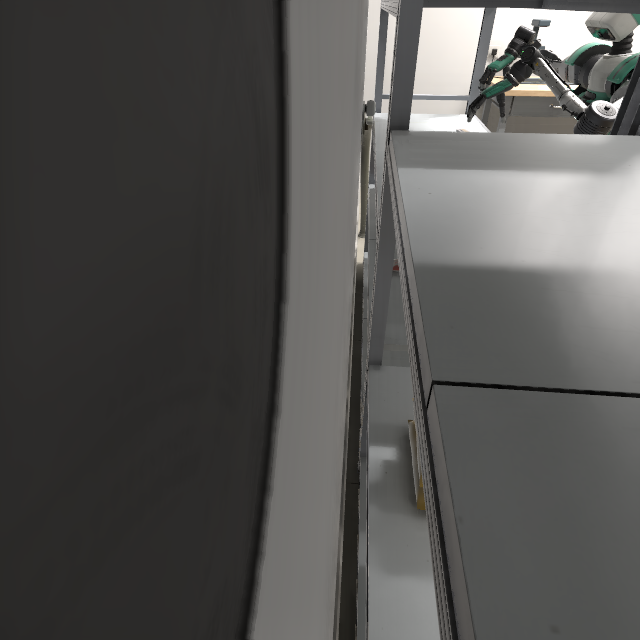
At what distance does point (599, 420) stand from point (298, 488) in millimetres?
297

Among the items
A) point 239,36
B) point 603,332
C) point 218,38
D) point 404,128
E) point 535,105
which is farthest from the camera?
point 535,105

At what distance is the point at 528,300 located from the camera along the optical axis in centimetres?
37.3

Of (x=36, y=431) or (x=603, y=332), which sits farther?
(x=603, y=332)

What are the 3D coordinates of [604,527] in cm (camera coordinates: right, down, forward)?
(14.0, 10.2, 21.2)

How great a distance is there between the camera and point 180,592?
17.80 inches

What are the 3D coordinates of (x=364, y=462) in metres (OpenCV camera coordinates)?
(0.153, 0.490, 1.480)

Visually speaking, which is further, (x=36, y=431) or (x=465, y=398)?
(x=465, y=398)

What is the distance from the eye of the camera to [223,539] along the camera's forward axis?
0.61 m

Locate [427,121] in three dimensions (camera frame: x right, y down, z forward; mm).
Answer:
(519, -959, 2080)

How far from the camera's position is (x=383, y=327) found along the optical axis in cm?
115.9

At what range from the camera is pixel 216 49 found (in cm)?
47.0

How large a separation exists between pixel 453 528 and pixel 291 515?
223mm

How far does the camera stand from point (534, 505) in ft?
0.73

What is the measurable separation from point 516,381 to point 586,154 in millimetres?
626

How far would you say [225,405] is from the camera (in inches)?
22.88

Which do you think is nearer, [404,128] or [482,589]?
[482,589]

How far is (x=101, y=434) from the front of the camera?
0.949ft

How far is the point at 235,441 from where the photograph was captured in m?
0.65

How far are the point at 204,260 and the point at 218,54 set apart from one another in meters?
0.23

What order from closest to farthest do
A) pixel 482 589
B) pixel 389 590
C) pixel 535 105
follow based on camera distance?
pixel 482 589 < pixel 389 590 < pixel 535 105

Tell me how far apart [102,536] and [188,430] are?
156 mm

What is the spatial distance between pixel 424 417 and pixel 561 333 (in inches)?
5.18
